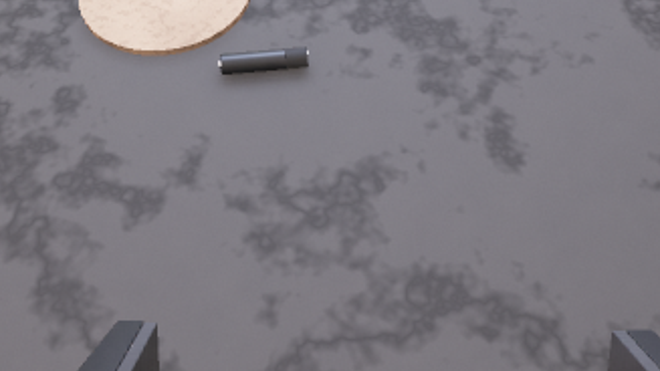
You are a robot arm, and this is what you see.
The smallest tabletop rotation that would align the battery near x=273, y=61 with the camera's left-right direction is 7 deg.
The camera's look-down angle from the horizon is 59 deg.
